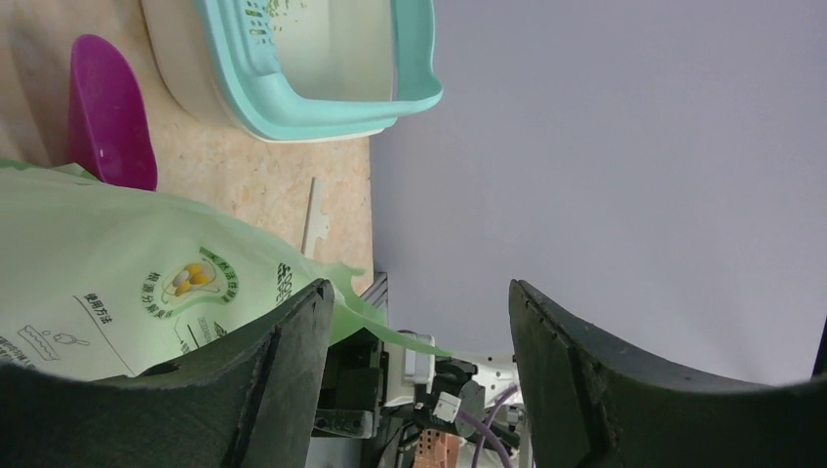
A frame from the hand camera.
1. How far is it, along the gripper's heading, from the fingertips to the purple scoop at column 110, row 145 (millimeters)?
The purple scoop at column 110, row 145 is 188 mm ahead.
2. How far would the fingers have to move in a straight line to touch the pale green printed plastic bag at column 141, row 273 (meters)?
0.131 m in a straight line.
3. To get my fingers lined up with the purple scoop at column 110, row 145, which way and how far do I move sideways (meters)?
Roughly 0.249 m to the left for the purple scoop at column 110, row 145.
